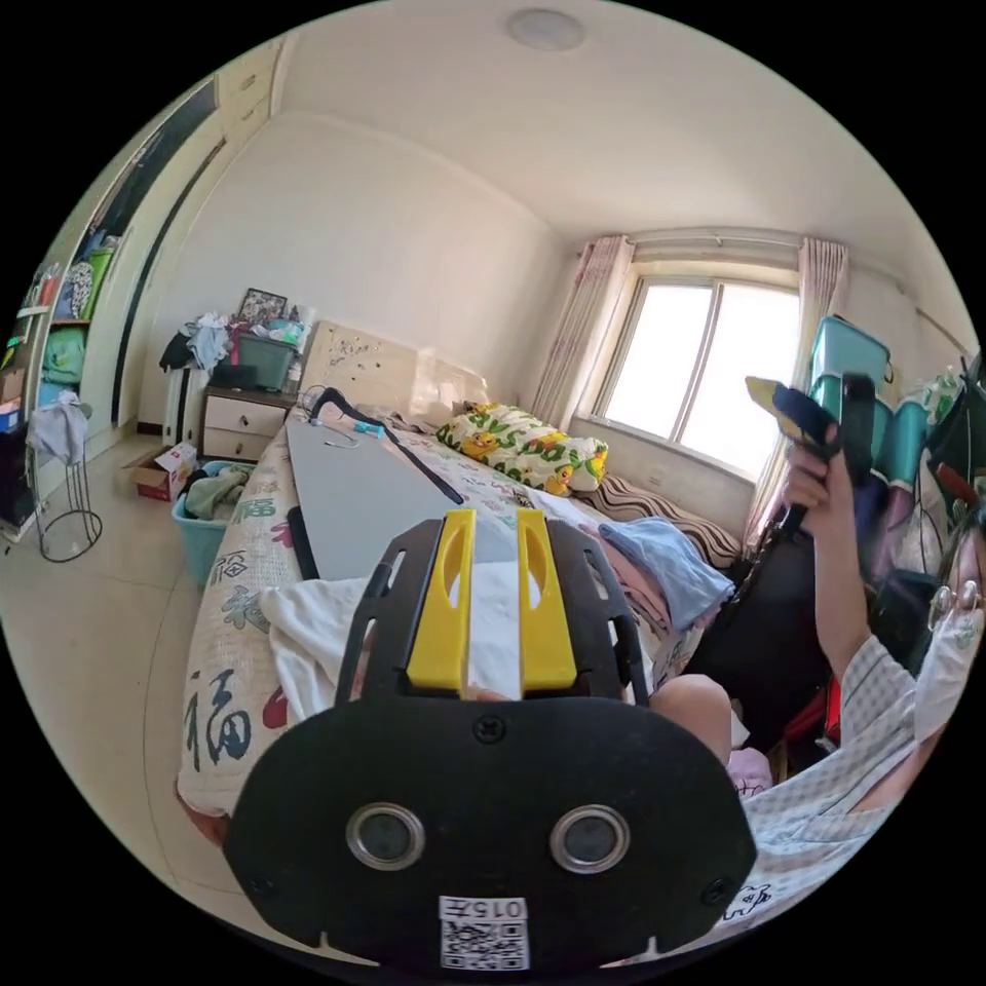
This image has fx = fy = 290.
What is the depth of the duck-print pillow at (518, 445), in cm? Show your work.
Real span ≈ 117.3 cm
Endpoints: (452, 419), (601, 478)
Apparent span = sqrt((601 - 452)^2 + (478 - 419)^2) = 160 px
Depth = focal length * real span / apparent span = 290 * 117.3 / 160 = 212.6 cm
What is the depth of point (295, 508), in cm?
55.6
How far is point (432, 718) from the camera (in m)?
0.047
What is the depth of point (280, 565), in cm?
38.8
